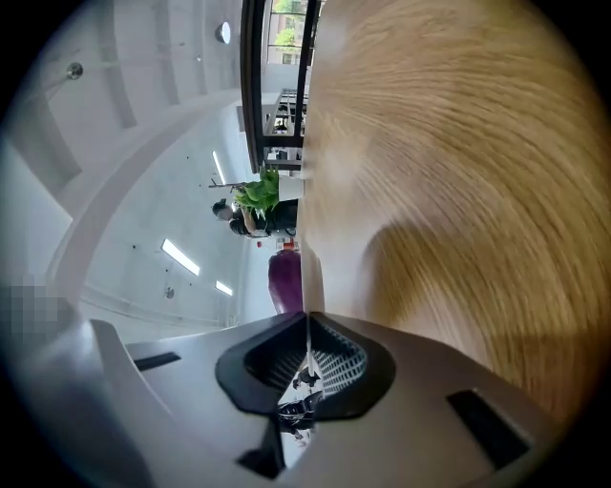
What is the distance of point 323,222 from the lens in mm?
312

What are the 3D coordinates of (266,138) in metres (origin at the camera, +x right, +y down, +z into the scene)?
(-0.191, -0.479, 0.573)

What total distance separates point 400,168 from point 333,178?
0.502ft

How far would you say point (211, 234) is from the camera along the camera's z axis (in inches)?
178.81

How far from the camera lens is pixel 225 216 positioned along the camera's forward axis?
1.584 m

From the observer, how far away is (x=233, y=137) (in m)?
3.866

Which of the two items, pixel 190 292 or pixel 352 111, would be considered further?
pixel 190 292

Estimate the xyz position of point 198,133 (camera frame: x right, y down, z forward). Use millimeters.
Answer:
(-3396, -3337, 3176)

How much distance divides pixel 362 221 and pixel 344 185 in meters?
0.070

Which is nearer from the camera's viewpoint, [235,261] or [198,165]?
[198,165]

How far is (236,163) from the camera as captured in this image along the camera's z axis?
182.16 inches

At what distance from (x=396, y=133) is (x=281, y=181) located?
1.541 feet

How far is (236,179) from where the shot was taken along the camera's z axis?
5.113 metres

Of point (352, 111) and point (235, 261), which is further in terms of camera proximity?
point (235, 261)

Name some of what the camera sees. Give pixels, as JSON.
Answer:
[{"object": "table", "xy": [458, 143]}, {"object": "thin white plate", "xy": [305, 266]}, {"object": "eggplant", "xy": [285, 281]}]

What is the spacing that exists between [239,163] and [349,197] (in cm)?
591.5

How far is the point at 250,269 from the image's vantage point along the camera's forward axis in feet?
19.471

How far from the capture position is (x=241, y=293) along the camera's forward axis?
5.404m
